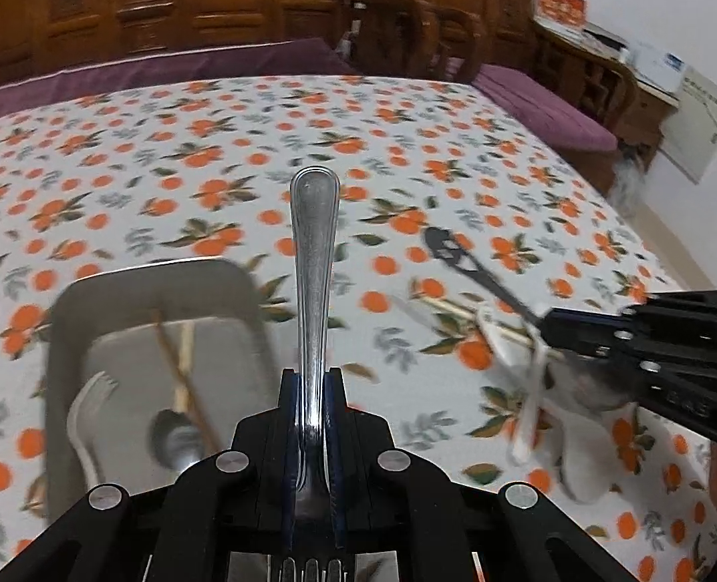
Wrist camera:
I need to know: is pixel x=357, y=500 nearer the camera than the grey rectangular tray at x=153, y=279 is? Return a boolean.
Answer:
True
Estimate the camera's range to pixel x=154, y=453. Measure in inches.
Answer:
Pixel x=154, y=453 sits about 7.7 in away.
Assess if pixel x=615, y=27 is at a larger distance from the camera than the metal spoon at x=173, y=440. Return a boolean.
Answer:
True
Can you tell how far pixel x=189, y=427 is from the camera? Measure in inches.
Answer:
Roughly 8.3 in from the viewpoint.
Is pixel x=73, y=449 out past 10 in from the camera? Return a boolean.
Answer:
False
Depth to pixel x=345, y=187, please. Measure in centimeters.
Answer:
39.6 cm, roughly.
